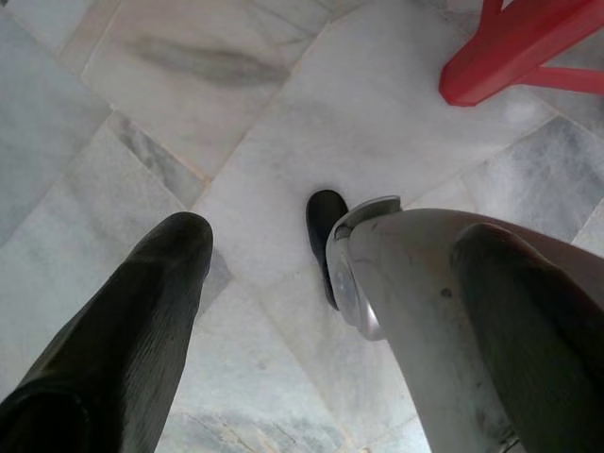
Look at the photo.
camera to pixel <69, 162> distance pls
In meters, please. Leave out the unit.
0.634
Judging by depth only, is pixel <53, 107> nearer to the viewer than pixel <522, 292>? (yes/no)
No
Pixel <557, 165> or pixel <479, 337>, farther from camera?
pixel <557, 165>
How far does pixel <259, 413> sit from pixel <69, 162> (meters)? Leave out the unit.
0.523
